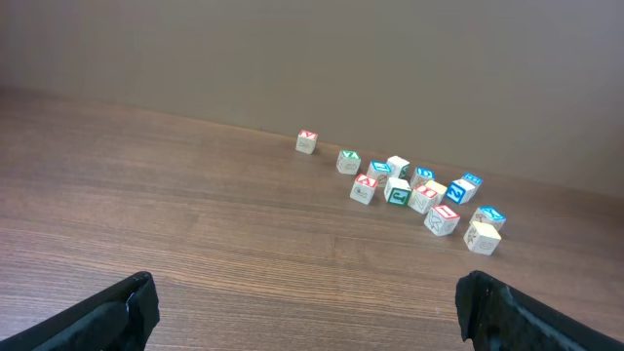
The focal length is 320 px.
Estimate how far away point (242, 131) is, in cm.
60.0
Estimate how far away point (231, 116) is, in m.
0.606
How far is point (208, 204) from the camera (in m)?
0.389
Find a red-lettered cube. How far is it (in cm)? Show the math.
Location: (421, 203)
Edges: (415, 210), (428, 188)
Apparent size = sqrt((428 - 415)^2 + (210 - 188)^2) = 26 px
Physical size: about 3.8 cm
Distance = focal length * physical size / apparent size = 320 * 3.8 / 26 = 46.8 cm
